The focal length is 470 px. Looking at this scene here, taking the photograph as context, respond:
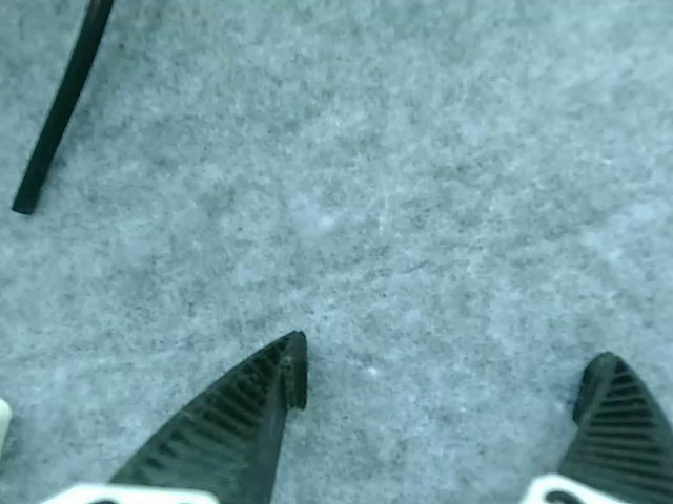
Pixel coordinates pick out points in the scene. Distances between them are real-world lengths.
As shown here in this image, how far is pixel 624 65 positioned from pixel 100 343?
152 millimetres

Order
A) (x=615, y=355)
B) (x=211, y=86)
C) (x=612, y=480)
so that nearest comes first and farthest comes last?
(x=612, y=480) < (x=615, y=355) < (x=211, y=86)

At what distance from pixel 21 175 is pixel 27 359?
0.172 ft

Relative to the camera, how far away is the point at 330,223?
0.123m

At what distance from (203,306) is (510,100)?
3.72 inches

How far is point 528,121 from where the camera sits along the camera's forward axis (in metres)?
0.116

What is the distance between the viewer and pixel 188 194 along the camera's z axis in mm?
128

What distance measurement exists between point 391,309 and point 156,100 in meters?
0.086

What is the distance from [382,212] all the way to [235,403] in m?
0.057

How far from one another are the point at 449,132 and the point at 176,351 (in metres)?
0.091

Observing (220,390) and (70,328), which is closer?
(220,390)

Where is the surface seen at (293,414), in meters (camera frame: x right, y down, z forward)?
(-0.014, 0.041, 0.122)

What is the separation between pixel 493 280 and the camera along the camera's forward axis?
0.116 metres

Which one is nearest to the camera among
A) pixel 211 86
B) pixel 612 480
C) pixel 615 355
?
pixel 612 480

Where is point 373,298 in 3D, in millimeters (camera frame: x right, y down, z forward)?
(7, 12, 120)

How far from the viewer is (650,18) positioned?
0.372 feet

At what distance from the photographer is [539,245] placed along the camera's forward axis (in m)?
0.115

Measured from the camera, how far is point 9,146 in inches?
5.39

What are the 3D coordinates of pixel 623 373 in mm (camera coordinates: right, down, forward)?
(58, 25, 101)

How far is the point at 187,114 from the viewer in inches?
5.09

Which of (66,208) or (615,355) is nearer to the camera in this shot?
(615,355)

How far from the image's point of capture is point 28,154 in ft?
0.446

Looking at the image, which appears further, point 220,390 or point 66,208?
point 66,208
